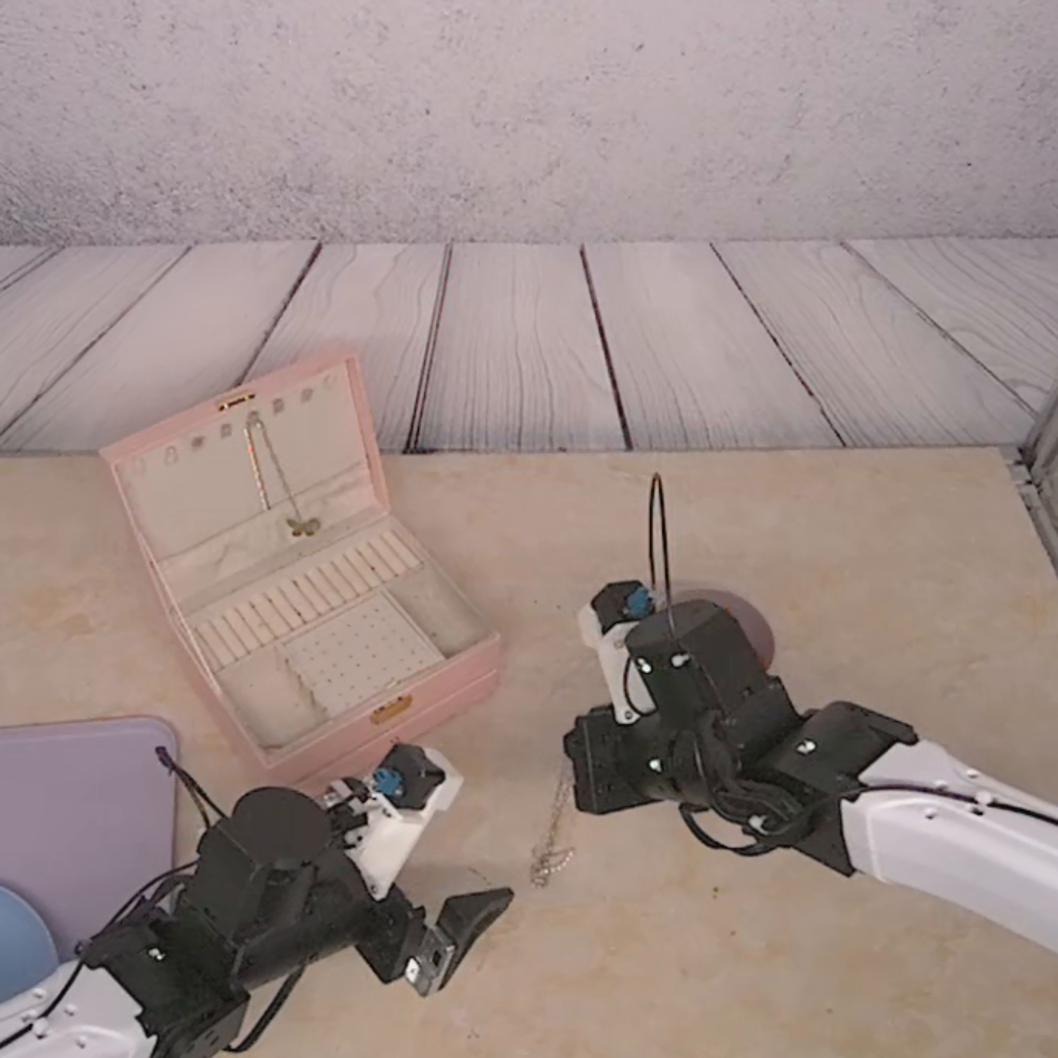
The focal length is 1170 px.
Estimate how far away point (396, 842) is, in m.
0.72
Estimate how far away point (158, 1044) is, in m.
0.59
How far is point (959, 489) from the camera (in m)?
1.22
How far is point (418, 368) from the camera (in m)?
1.18
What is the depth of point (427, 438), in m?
1.26
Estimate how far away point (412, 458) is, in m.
1.26
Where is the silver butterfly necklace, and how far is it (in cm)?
(255, 426), 97.8 cm
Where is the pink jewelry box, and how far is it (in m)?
(307, 619), 1.018 m
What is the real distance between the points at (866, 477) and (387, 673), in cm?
58.5
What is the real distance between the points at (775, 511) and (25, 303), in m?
0.77
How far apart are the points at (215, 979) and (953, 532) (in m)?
0.87
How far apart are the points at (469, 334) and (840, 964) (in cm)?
65.0
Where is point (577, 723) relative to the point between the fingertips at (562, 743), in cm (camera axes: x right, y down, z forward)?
-0.2, -3.1, -10.3
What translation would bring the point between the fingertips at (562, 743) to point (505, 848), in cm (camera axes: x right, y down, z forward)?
-3.6, 10.0, 8.7
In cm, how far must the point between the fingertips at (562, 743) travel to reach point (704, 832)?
14.7
